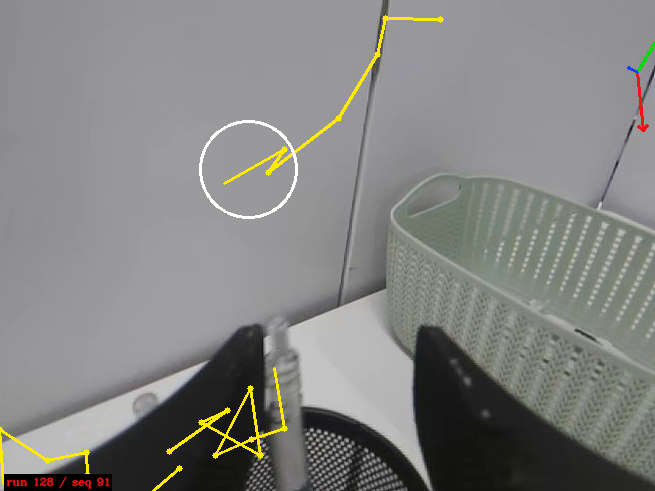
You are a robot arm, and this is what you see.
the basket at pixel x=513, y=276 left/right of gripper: right
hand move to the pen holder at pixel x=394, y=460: right 1.9 cm, down 5.6 cm, forward 2.5 cm
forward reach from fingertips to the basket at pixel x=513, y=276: 26.4 cm
